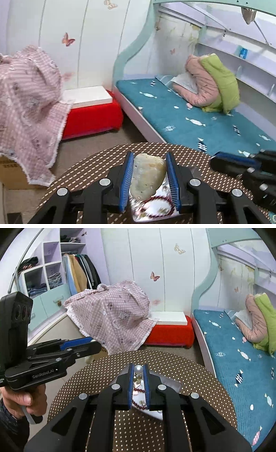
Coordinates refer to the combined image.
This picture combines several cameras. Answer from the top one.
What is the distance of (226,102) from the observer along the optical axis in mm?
1176

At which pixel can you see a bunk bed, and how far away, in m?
(196, 119), 1.115 m

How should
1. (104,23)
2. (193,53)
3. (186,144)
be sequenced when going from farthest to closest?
(193,53)
(104,23)
(186,144)

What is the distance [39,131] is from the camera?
0.688 meters

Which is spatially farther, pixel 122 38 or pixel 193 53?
pixel 193 53

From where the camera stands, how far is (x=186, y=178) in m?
0.080

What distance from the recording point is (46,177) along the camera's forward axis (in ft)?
2.220

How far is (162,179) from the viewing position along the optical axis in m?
0.113

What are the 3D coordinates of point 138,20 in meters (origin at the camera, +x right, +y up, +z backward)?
(-0.017, 0.938, -1.243)

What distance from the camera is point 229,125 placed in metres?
1.124

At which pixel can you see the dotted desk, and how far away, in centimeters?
(94, 172), 29.0 centimeters

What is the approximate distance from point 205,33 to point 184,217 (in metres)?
2.133

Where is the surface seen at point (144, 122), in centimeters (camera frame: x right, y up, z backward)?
(4.8, -7.8, -105.4)

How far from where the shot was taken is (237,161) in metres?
0.116

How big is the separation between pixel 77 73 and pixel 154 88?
81.2 centimetres

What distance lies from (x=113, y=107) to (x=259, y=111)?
1584 mm

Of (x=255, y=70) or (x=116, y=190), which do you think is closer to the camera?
(x=116, y=190)

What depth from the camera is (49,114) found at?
959 mm

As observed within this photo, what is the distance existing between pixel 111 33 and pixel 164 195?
137.3 centimetres
